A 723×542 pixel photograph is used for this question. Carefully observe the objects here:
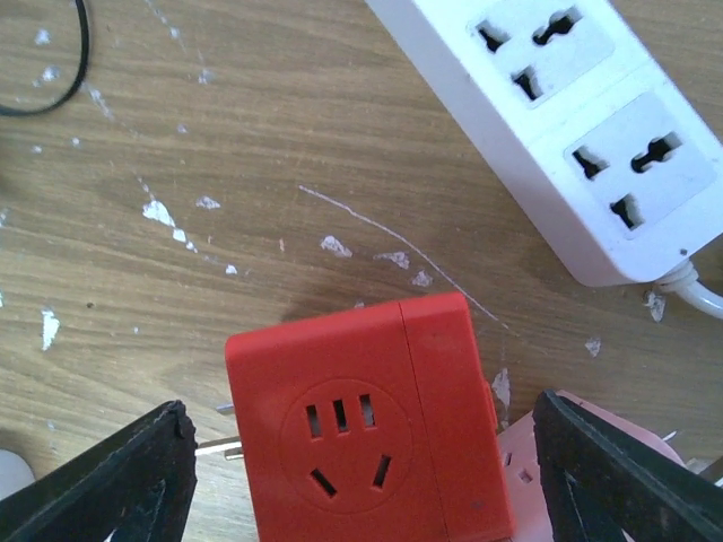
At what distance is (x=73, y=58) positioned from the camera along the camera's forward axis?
16.9 centimetres

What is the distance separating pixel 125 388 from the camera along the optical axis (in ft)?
0.53

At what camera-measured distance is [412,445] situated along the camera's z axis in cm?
9.8

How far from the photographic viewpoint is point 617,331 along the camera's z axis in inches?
6.29

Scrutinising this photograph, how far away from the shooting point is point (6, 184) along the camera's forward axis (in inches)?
6.55

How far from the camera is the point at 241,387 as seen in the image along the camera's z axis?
0.324 feet

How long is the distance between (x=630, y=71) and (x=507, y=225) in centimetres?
6.0

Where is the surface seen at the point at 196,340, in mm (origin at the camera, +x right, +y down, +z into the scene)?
(-61, 25, 162)

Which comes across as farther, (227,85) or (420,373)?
(227,85)

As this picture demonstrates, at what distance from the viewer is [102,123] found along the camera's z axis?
167mm

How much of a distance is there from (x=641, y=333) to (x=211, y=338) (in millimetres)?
157

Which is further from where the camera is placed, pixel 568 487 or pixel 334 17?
pixel 334 17

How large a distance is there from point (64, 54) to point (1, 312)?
0.332 feet

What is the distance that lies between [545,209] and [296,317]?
94 millimetres

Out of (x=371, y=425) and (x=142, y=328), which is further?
(x=142, y=328)

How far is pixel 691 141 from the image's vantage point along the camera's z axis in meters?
0.13

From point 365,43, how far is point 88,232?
0.415ft

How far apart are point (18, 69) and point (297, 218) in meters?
0.12

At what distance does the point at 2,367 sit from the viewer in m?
0.16

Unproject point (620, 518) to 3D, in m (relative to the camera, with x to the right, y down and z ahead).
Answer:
(0.039, 0.037, 0.066)

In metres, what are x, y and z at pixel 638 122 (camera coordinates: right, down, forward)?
(0.084, -0.046, 0.133)
